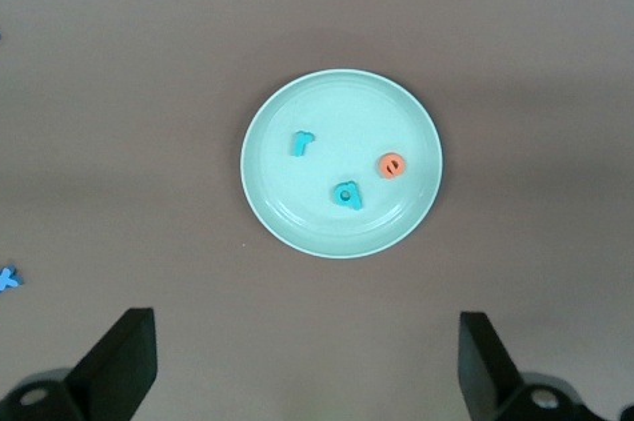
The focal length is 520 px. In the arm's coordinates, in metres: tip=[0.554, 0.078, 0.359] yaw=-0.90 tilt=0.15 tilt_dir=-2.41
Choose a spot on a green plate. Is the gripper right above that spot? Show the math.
Green plate: at (315, 107)
Spot straight below the gripper: (328, 100)
Error right in the image ~ -0.013 m
Error up in the image ~ -0.008 m
Image right, in the arm's axes = (cos(yaw), sin(yaw)) = (cos(-0.90), sin(-0.90)) = (0.622, -0.783)
Image up, in the arm's axes = (-sin(yaw), cos(yaw)) = (0.783, 0.622)
Move = error right * image right + error up * image up = -0.013 * (0.622, -0.783) + (-0.008) * (0.783, 0.622) = (-0.014, 0.005) m
Goal = tip + move = (0.554, 0.078) + (-0.014, 0.005) = (0.540, 0.083) m
Length of the move = sqrt((-0.014)**2 + 0.005**2) = 0.015 m
Lined up (within 0.02 m)? 0.015 < 0.02, so yes
